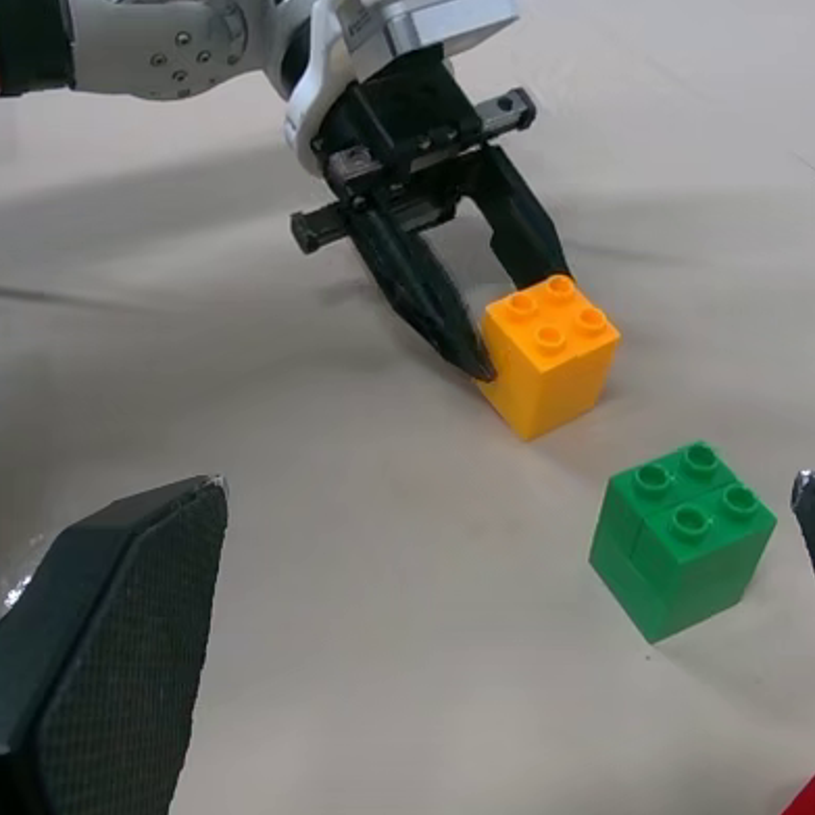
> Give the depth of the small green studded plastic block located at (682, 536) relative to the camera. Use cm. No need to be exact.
19
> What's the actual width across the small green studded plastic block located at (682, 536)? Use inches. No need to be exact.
2
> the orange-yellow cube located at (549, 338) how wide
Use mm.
45
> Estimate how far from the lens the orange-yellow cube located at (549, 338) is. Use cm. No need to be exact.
24
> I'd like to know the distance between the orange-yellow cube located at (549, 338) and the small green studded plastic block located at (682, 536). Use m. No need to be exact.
0.08
